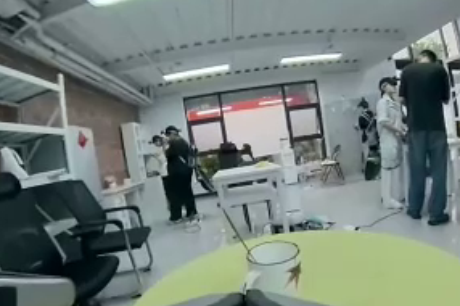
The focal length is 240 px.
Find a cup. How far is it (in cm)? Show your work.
Location: (274, 261)
Edges: (248, 265), (299, 269)
Apparent size = sqrt((299 - 248)**2 + (269 - 265)**2) = 51 px
True size ~ 7.6 cm
Distance = focal length * true size / apparent size = 240 * 7.6 / 51 = 35.8 cm
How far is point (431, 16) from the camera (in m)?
3.665
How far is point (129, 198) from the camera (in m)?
4.027
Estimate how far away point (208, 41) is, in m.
4.146
